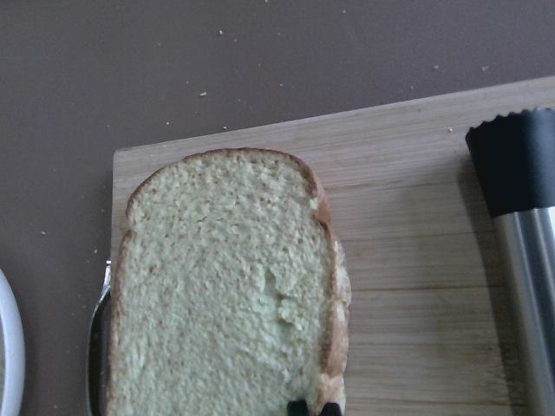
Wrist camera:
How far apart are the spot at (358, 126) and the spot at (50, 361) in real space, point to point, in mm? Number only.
251
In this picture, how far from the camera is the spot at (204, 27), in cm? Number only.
27.9
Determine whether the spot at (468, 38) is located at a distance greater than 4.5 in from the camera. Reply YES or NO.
YES
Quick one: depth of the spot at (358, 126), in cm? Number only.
21.0
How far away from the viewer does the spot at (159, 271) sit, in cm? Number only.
18.8
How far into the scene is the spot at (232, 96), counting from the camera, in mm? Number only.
261
